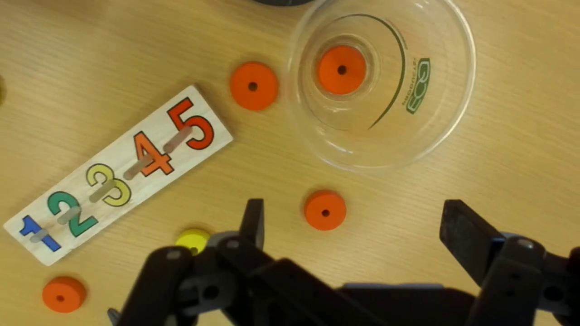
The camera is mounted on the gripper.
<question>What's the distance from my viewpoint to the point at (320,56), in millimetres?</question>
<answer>Its depth is about 262mm.</answer>
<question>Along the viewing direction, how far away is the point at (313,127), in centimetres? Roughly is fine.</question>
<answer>Depth: 28cm.</answer>
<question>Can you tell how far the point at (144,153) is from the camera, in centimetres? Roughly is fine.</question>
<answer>Estimated at 27cm.</answer>
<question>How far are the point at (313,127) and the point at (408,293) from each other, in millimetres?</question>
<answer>Best guess: 199mm.</answer>
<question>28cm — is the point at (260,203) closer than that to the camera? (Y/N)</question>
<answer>Y</answer>
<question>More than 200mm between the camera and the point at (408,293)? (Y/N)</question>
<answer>N</answer>
